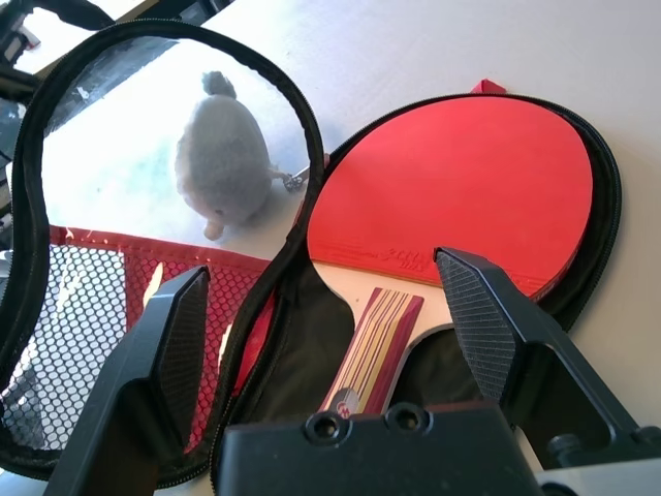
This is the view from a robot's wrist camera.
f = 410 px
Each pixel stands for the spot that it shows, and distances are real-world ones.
The estimated distance from the point at (x=579, y=406) to the point at (x=91, y=421) is 90 mm.
Behind the point at (x=588, y=473), at a greater camera distance, sits the point at (x=100, y=407), by 21 mm.
The point at (x=91, y=421) sits 76 mm from the camera.
The picture puts the point at (x=482, y=417) at a depth of 64 mm.
